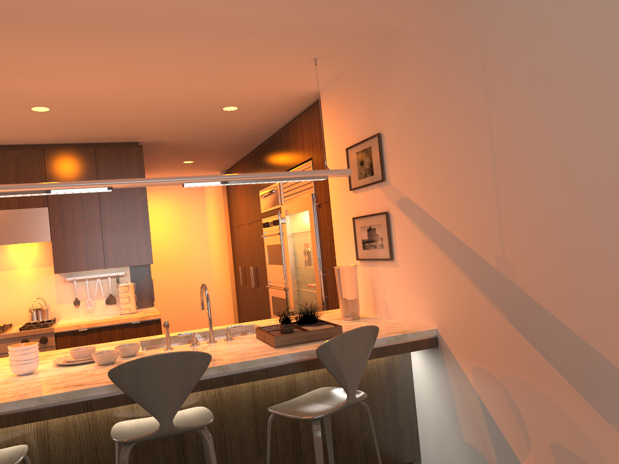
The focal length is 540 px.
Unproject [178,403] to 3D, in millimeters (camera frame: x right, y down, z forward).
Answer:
(-556, 728, 2276)

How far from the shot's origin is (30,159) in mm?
4940

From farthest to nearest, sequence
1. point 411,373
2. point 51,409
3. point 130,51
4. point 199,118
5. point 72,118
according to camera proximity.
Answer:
point 199,118 > point 72,118 > point 411,373 > point 130,51 > point 51,409

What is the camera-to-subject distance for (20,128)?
172 inches

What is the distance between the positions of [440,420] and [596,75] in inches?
76.1

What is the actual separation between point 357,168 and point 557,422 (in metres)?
2.00

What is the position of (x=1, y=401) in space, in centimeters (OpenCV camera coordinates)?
(-126, 70, 220)

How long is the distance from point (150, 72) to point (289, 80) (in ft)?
3.14

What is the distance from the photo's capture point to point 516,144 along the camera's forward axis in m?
2.23

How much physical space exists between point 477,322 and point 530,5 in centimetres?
140

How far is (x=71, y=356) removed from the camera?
2992mm

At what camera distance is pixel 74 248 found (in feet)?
16.5

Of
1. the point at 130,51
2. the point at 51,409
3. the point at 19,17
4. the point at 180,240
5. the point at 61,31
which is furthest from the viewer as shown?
the point at 180,240

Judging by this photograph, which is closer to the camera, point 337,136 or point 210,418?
point 210,418

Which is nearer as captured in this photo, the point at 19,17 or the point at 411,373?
the point at 19,17

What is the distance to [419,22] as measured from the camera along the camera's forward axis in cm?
281

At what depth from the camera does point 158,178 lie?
2.97m

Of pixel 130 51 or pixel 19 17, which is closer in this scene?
pixel 19 17

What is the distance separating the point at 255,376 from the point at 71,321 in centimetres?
320

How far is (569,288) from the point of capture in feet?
6.66

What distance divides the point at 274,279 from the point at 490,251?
362 cm

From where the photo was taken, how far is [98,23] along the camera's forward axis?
2.58 m

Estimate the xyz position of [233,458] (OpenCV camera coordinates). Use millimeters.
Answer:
(-394, 1180, 2786)
